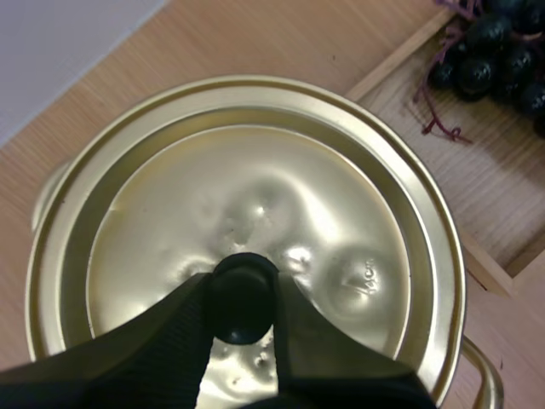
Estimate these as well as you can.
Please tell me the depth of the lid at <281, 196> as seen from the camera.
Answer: roughly 5.8 inches
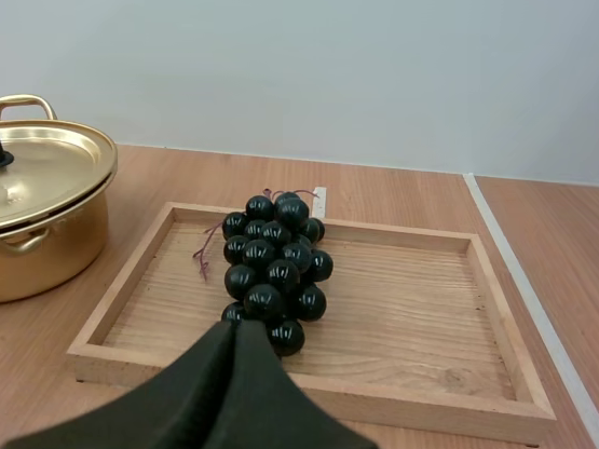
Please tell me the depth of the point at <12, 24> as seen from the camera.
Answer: roughly 16.6 inches
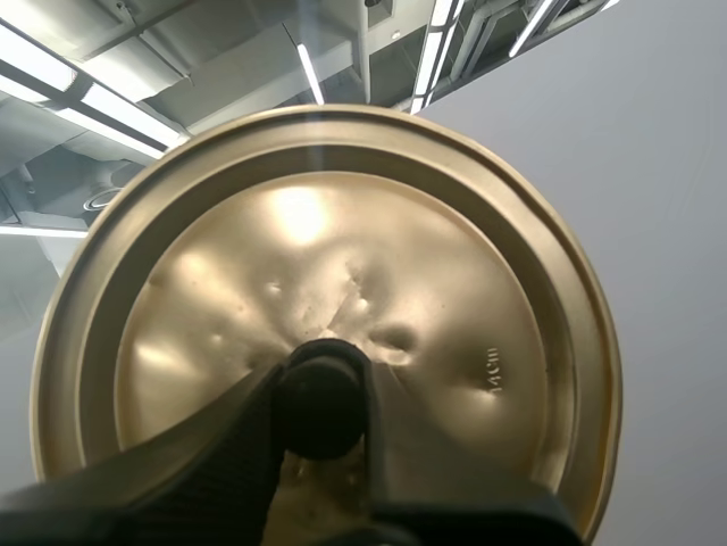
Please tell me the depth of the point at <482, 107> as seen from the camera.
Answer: roughly 13.4 inches
